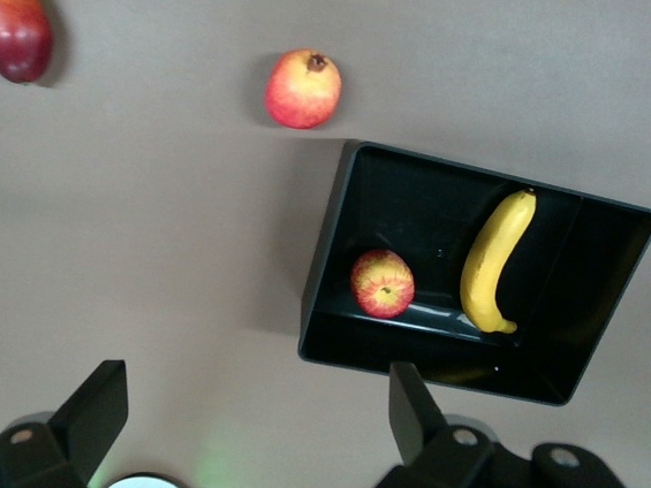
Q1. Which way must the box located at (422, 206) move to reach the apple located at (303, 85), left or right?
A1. Left

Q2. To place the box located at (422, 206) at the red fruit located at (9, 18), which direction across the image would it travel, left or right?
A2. Left

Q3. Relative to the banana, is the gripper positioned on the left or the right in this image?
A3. Left

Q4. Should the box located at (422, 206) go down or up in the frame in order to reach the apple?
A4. Up

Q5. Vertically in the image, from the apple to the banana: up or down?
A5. Down

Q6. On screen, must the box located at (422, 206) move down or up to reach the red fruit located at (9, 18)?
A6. Up

